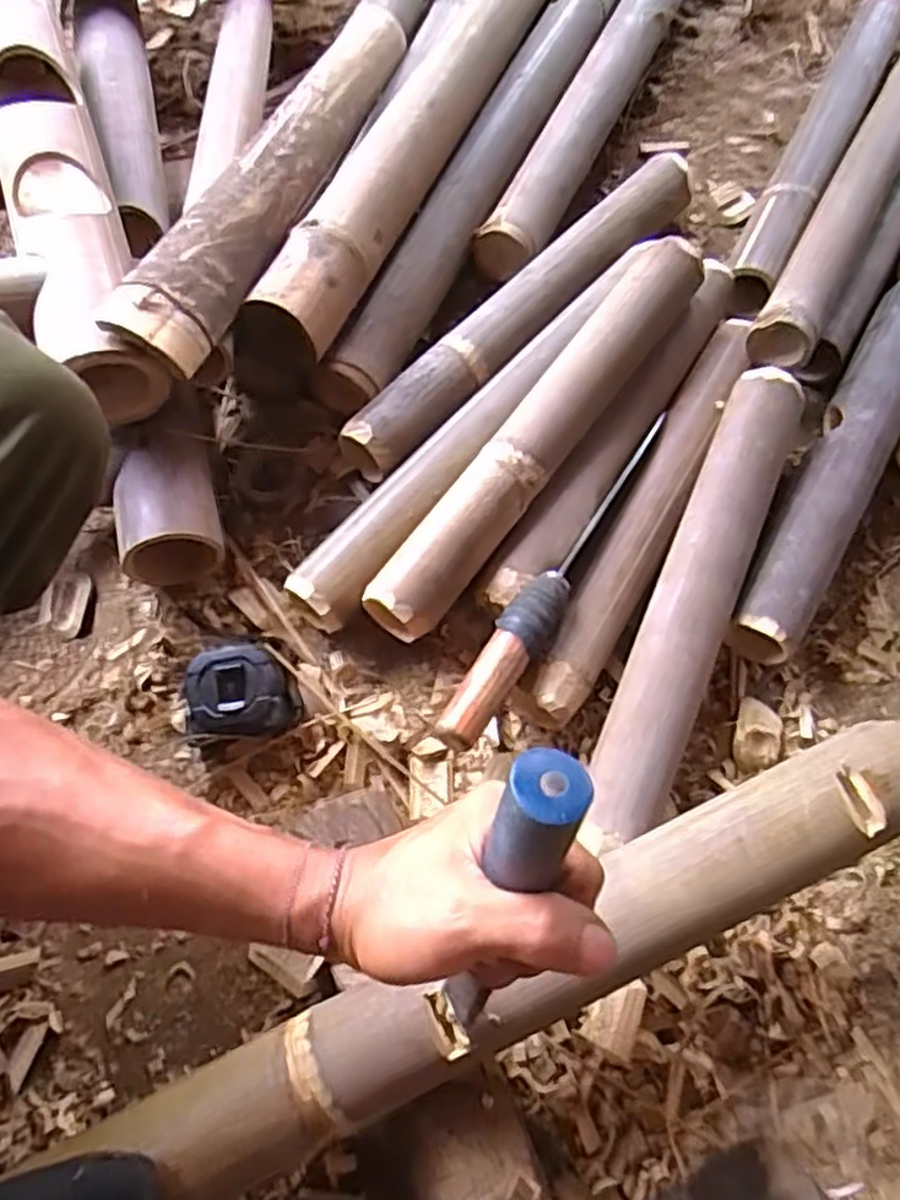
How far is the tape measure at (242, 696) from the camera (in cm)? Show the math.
Edges: (182, 690), (297, 691)
Physical size ≈ 8.2 cm
Apparent size = √((297 - 182)² + (691 - 690)²) = 115 px
Focal length ≈ 780 px
Depth = focal length · physical size / apparent size = 780 · 8.2 / 115 = 55.6 cm
